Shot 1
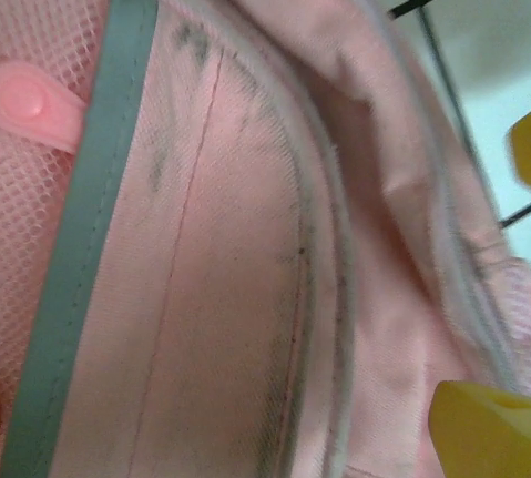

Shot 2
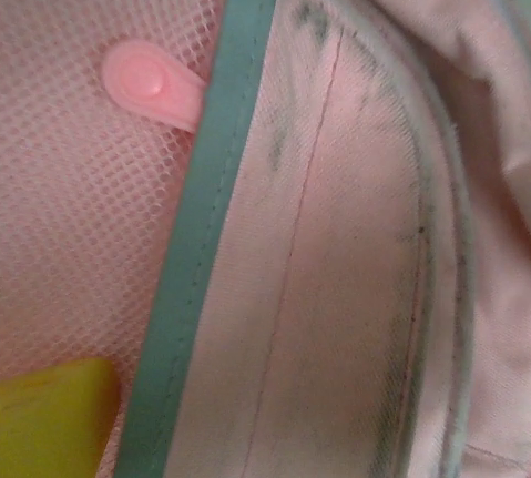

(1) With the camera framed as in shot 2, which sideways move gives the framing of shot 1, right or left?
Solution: Right.
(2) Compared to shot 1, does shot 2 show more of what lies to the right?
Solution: No.
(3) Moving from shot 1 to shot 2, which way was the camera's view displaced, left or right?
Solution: Left.
